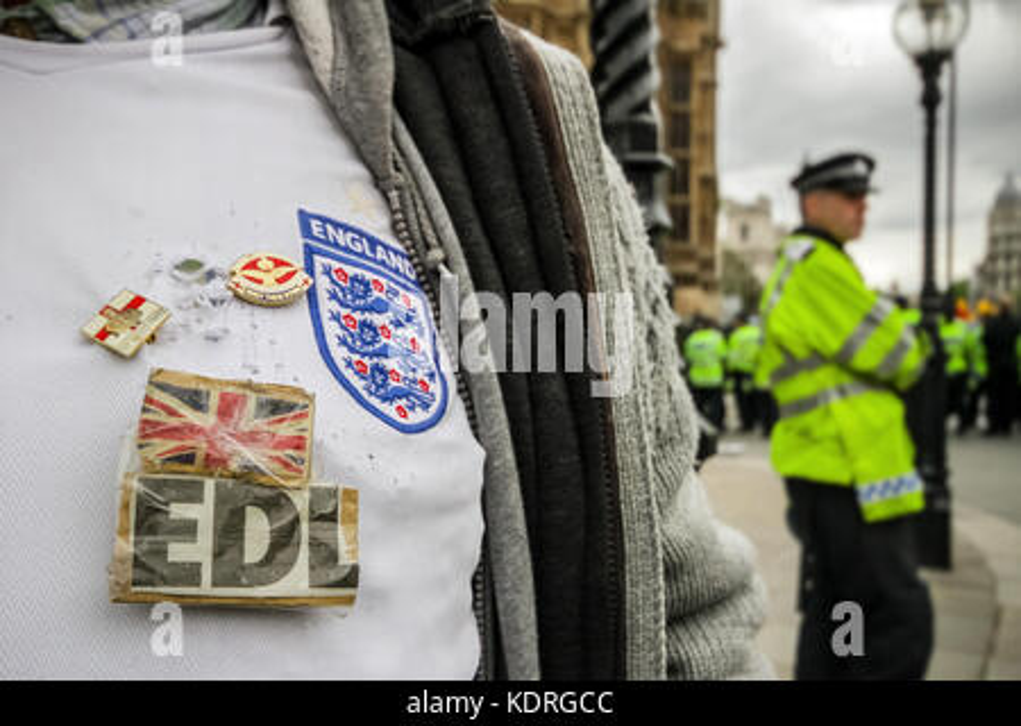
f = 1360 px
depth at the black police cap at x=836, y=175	4.14 m
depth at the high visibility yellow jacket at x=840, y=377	3.93 m
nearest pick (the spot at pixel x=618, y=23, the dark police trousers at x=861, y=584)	the spot at pixel x=618, y=23
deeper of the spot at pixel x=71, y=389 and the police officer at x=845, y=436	the police officer at x=845, y=436
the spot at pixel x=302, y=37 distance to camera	2.13 m
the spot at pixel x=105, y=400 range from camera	1.92 m
